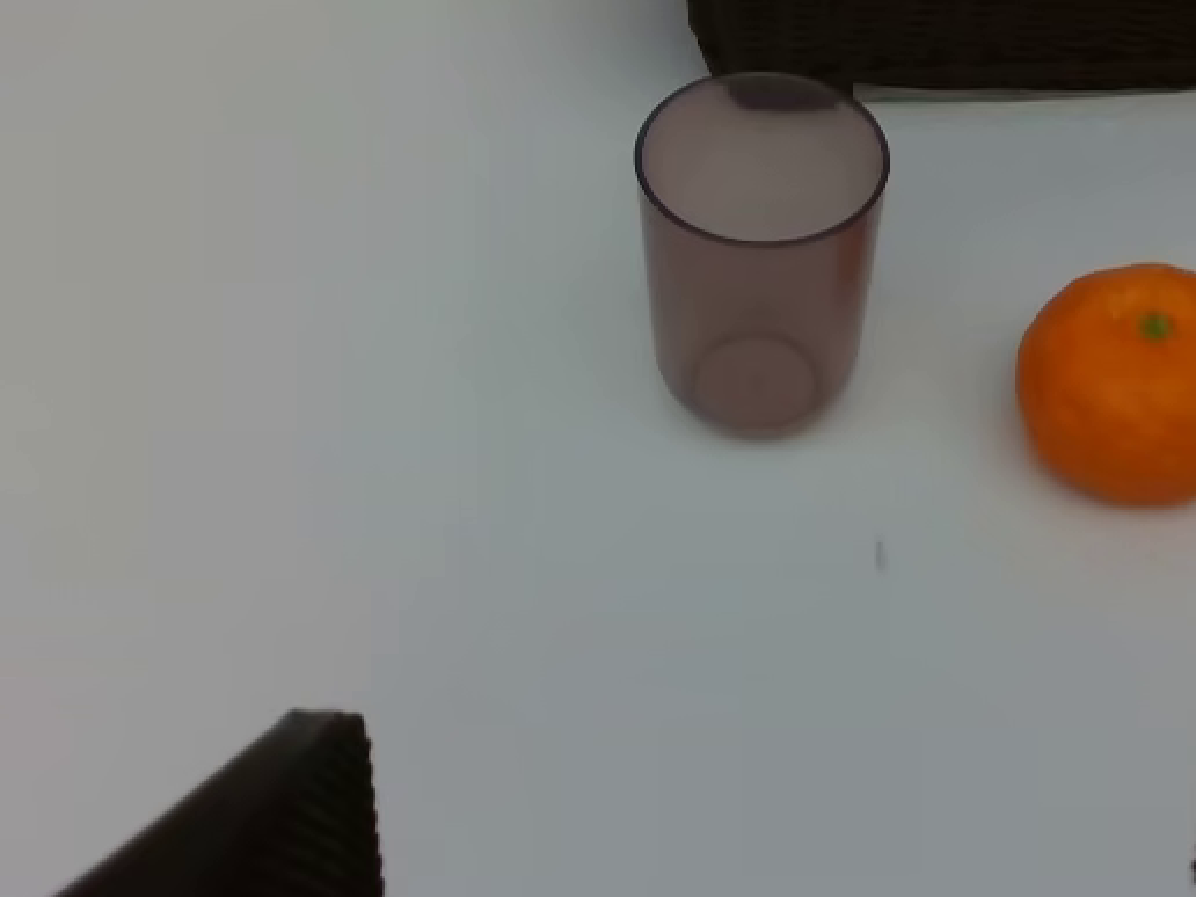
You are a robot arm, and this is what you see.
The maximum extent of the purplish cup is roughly 11.1 centimetres.
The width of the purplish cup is 6.4 centimetres.
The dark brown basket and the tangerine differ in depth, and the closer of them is the tangerine.
